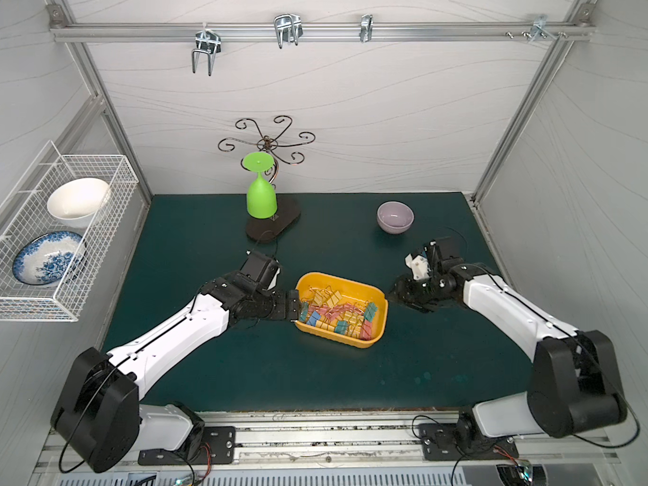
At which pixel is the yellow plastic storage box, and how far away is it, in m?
(352, 313), 0.906 m
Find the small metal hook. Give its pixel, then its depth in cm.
(365, 34), 80.0 cm
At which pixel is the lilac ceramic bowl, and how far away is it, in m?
(393, 216), 1.145 m
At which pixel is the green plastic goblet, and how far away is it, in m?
(262, 194), 0.914 m
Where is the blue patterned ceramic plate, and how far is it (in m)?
(54, 256), 0.666 m
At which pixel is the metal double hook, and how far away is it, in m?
(208, 42), 0.802 m
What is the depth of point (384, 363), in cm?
87.2
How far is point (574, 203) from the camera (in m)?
0.853
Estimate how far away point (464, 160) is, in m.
1.170
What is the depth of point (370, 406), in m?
0.805
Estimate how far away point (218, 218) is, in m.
1.166
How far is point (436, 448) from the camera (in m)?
0.741
